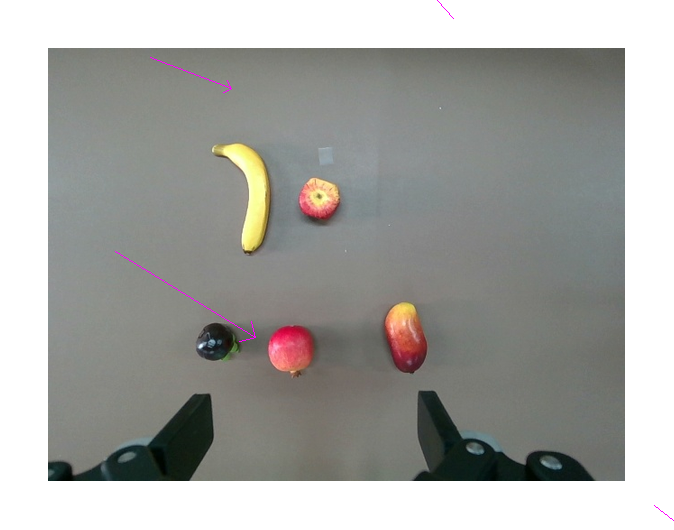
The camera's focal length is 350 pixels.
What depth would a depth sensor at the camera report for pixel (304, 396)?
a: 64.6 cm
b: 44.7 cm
a
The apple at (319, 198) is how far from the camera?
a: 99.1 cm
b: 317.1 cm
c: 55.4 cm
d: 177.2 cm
c
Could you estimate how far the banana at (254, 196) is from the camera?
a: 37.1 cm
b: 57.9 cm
b
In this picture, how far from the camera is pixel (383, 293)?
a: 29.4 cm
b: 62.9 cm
b
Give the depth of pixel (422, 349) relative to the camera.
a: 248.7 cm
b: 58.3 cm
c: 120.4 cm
b
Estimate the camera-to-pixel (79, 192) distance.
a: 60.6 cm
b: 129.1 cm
a
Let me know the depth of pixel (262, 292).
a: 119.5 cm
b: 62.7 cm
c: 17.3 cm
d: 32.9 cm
b
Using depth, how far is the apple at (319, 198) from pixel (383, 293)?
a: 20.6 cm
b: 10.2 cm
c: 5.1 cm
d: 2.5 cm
a
